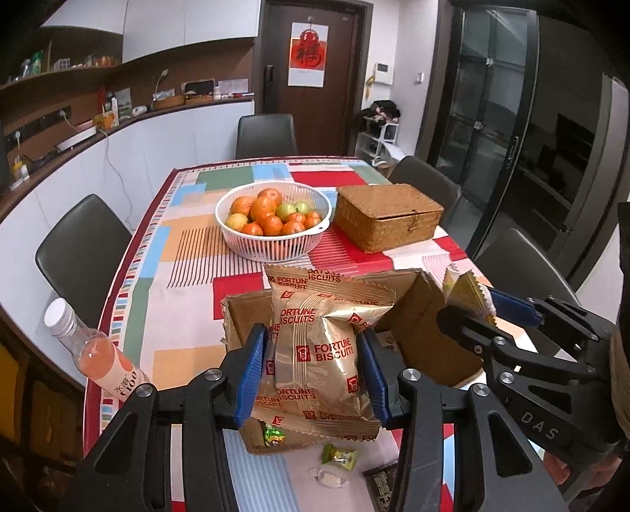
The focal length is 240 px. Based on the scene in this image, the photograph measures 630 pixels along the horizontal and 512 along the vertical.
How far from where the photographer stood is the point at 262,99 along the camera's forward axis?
1719 mm

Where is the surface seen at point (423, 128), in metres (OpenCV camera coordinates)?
(0.856, -1.072, 1.494)

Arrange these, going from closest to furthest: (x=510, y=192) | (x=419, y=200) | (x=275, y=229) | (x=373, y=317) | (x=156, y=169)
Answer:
(x=373, y=317), (x=275, y=229), (x=419, y=200), (x=510, y=192), (x=156, y=169)

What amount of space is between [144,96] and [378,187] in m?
2.043

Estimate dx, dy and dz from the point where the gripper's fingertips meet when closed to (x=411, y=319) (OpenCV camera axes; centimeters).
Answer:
(13.5, 3.5, 17.5)

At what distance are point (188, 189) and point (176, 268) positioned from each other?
0.416m

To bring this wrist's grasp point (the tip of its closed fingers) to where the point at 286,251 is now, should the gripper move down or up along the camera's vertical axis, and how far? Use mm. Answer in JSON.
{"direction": "up", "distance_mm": 66}

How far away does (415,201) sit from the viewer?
55.6 centimetres

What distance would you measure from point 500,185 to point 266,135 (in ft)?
4.905

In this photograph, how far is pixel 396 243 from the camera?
0.543 meters

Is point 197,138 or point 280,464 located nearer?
point 280,464

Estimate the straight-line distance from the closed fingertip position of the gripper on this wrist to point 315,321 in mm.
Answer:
41

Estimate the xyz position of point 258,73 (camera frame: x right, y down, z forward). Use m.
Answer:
(-0.446, -1.618, 1.501)

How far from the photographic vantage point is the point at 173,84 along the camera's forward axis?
1263mm

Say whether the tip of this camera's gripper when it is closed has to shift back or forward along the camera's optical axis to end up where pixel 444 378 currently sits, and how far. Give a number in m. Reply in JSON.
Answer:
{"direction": "forward", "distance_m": 0.112}

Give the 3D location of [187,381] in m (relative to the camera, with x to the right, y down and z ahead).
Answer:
(-0.181, 0.164, 0.290)

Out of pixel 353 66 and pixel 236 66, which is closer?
pixel 236 66

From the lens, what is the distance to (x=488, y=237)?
4.229 ft

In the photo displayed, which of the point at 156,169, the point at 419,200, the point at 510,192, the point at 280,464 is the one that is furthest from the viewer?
the point at 156,169

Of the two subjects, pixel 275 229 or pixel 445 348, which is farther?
pixel 275 229

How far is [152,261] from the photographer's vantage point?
454mm

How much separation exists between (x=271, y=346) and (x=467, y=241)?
1790 mm

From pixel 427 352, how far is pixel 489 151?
152.4 centimetres

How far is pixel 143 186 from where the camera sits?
1401mm

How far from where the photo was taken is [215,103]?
1.321m

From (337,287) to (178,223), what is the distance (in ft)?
1.995

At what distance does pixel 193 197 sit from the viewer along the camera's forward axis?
0.682 metres
